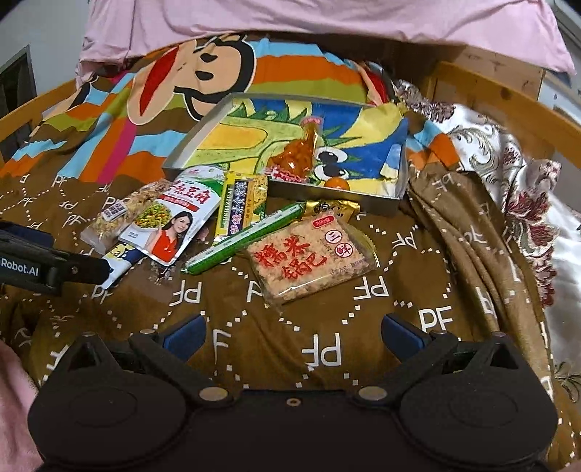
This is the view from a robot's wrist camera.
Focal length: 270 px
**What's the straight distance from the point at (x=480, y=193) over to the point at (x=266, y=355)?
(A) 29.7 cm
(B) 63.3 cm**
(A)

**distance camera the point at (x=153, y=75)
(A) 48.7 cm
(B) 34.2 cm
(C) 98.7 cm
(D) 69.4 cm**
(A)

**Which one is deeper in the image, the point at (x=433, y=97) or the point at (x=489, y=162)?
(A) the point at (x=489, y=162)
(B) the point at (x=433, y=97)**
(B)

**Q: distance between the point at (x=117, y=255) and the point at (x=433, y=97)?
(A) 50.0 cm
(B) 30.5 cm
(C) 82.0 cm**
(C)

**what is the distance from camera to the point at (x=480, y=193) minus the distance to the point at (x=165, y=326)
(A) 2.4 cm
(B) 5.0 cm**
(B)

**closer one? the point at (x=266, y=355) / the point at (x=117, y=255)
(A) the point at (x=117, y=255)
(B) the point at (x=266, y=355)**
(B)

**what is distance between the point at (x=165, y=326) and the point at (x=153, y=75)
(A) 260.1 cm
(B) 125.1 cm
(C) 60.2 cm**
(C)

